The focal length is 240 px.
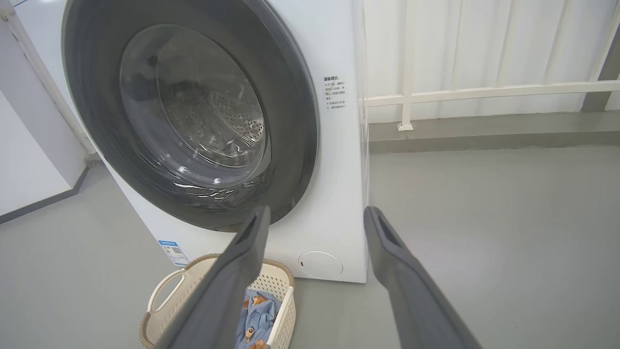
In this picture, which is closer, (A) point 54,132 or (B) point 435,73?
(B) point 435,73

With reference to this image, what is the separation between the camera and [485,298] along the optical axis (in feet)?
1.621

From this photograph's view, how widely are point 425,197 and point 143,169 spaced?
0.827 metres

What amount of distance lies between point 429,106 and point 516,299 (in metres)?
0.926

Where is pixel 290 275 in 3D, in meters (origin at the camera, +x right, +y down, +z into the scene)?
(-0.035, 0.201, 0.475)

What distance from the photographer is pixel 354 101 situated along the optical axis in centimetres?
33.4

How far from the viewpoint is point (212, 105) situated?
43.1 cm

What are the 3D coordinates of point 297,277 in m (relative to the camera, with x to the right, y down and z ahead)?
(-0.027, 0.257, 0.597)

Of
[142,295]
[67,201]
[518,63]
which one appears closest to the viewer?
[142,295]

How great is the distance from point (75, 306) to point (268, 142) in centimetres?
78.3

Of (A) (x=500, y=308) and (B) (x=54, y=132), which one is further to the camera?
(B) (x=54, y=132)

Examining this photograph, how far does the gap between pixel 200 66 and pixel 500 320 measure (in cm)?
73.4

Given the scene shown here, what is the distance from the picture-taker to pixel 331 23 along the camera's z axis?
0.950 feet

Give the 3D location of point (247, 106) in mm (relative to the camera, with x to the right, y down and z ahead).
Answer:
(-105, -118, 409)

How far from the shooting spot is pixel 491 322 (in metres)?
0.452

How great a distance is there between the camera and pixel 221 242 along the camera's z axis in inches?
22.91

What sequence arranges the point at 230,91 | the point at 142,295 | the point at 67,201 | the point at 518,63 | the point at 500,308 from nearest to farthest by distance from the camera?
1. the point at 230,91
2. the point at 500,308
3. the point at 142,295
4. the point at 518,63
5. the point at 67,201

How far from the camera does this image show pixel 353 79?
320mm

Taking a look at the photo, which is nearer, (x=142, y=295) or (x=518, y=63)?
(x=142, y=295)

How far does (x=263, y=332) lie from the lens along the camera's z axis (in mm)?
439

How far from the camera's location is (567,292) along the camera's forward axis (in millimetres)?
469

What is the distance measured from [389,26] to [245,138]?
0.860m

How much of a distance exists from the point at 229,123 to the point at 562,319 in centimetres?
75.0
